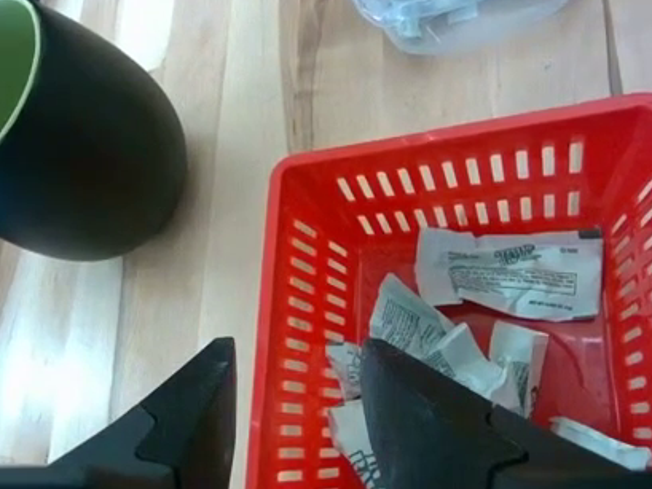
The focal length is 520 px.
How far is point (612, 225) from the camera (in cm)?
16.1
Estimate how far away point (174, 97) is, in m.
0.297
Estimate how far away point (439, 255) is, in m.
0.188
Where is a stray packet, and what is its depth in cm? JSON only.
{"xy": [410, 324], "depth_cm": 18.0}
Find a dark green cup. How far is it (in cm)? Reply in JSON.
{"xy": [45, 139], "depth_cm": 18.8}
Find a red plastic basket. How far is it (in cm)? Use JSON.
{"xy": [584, 164], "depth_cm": 15.1}
